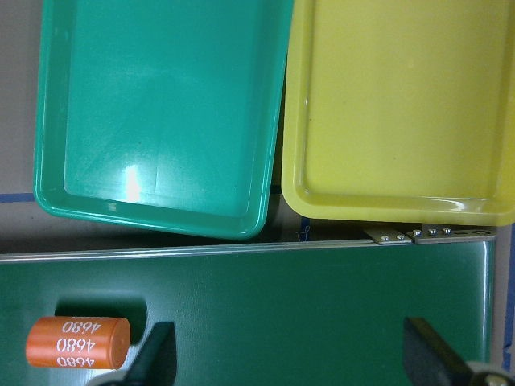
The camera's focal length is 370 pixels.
The alignment correction needed for the orange plastic cylinder in the gripper frame is 7.3 inches to the left and 3.8 inches down.
Depth-wise, along the approach, the orange plastic cylinder lies in front of the fingers by 6.6 inches.
